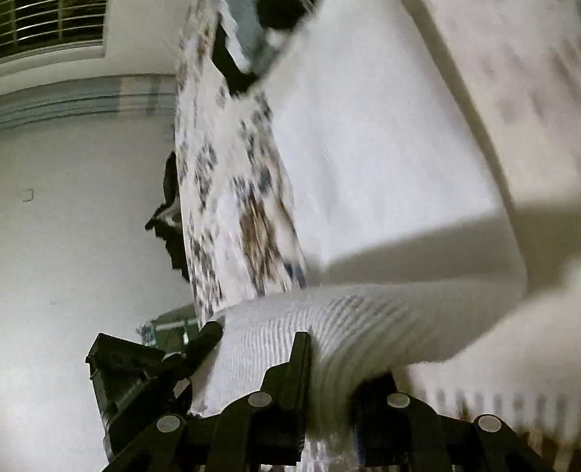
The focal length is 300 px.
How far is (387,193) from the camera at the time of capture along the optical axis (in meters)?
0.215

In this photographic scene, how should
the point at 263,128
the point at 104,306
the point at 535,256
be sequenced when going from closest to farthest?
the point at 535,256 < the point at 263,128 < the point at 104,306

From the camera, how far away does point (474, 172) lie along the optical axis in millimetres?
153

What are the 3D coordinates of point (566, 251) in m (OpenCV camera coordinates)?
(0.140, 0.004, 0.105)

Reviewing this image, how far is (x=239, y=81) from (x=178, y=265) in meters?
1.575

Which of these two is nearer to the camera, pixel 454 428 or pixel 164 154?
pixel 454 428

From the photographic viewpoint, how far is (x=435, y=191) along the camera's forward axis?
0.585 feet

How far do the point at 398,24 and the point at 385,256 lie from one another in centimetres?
19.0

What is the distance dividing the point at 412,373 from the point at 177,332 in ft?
5.151

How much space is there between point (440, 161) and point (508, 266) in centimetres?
7.9

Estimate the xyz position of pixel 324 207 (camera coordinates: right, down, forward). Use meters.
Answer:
(0.032, -0.027, 0.282)

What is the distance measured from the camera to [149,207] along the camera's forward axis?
6.714ft

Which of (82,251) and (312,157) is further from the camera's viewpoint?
(82,251)

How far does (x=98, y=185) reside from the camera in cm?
187.8

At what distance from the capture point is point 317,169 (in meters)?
0.287

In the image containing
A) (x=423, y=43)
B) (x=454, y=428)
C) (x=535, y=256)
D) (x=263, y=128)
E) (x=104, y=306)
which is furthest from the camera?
(x=104, y=306)

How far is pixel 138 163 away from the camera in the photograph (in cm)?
208.7

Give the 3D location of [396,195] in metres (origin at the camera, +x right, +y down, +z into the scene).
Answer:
(0.076, -0.030, 0.207)

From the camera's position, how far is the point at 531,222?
12.3 centimetres

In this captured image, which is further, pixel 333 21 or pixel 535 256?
pixel 333 21

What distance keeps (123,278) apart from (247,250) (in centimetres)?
178.2

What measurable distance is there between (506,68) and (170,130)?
8.308ft

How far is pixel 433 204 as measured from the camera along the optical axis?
180mm
